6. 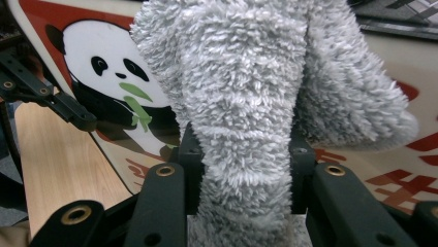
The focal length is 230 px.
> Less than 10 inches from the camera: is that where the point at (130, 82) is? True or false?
true
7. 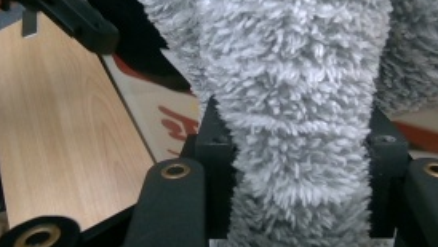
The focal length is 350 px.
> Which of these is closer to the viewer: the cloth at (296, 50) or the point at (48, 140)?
the cloth at (296, 50)
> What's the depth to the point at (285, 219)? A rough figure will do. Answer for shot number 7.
3 inches
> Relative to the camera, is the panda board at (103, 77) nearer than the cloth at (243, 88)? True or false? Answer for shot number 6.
false
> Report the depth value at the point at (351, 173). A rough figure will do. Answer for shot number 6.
3 inches
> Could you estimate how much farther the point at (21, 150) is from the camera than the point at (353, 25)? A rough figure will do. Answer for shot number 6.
14 inches
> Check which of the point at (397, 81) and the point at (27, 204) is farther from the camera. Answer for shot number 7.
the point at (27, 204)
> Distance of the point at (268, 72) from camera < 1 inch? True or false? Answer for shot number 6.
false
